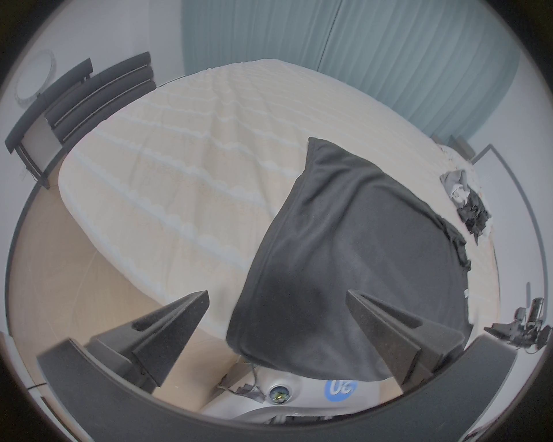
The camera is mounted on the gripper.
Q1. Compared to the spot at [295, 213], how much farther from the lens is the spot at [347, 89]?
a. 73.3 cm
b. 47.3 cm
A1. b. 47.3 cm

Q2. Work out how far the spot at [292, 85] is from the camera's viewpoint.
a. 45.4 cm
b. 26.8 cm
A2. a. 45.4 cm

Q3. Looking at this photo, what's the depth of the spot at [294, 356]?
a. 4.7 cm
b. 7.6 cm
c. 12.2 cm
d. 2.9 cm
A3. c. 12.2 cm

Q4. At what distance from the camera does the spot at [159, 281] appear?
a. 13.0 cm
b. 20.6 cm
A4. a. 13.0 cm

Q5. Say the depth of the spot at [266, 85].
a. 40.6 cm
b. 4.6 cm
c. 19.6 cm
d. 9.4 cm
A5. a. 40.6 cm

